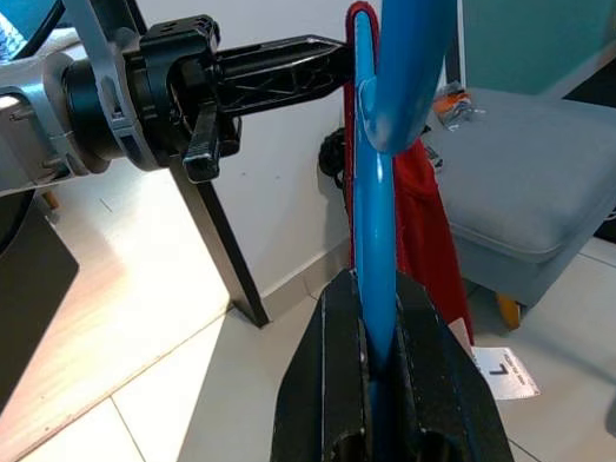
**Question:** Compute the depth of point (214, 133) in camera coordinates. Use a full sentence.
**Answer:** The z-distance from the camera to point (214, 133) is 0.194 m.

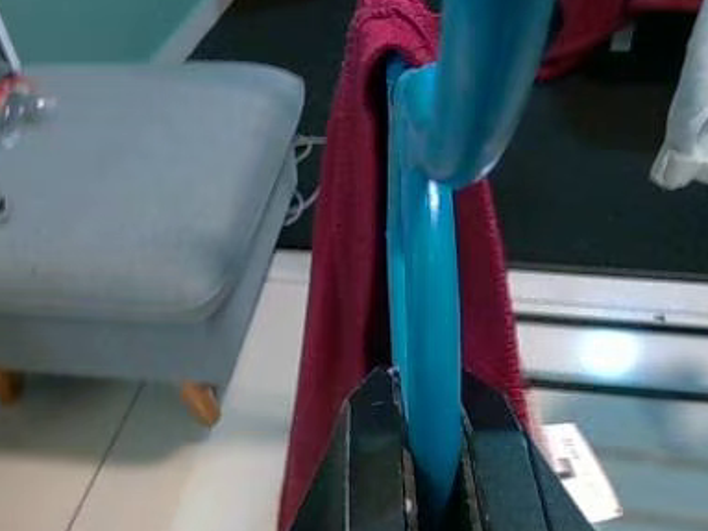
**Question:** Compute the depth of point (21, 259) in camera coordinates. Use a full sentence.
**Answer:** The z-distance from the camera to point (21, 259) is 0.863 m.

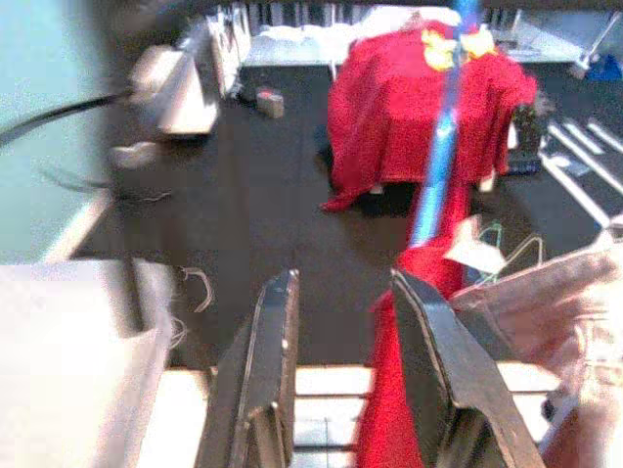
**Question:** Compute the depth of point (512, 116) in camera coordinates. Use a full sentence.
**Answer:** The z-distance from the camera to point (512, 116) is 1.172 m.

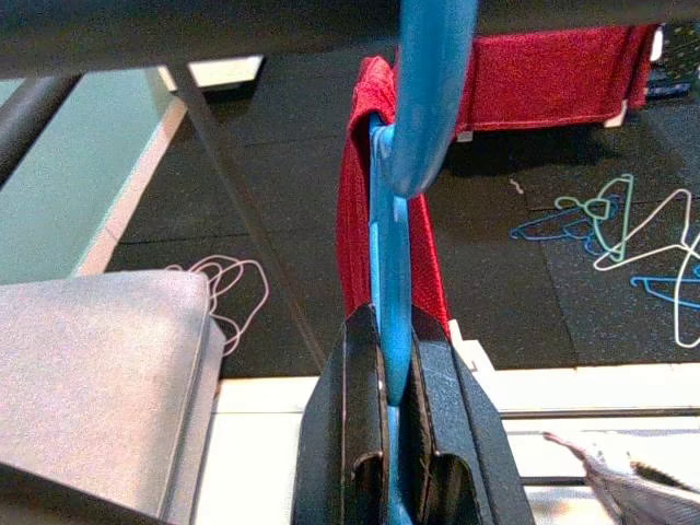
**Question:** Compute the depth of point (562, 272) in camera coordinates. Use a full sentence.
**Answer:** The z-distance from the camera to point (562, 272) is 1.081 m.

